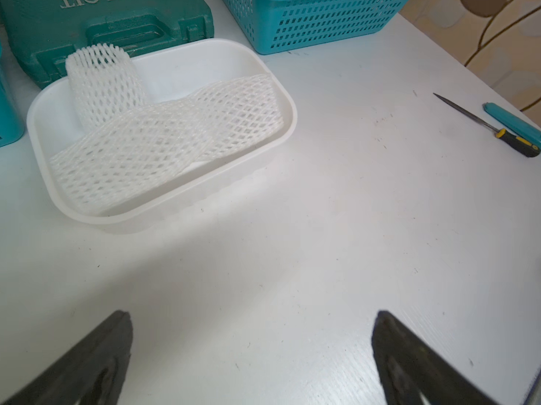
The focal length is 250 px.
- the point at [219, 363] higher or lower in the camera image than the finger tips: lower
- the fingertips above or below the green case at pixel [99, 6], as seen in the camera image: below
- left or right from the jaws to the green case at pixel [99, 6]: left
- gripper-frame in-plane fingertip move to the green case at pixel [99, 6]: left by 19.7 centimetres, up by 13.6 centimetres
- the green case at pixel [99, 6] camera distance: 31.6 centimetres
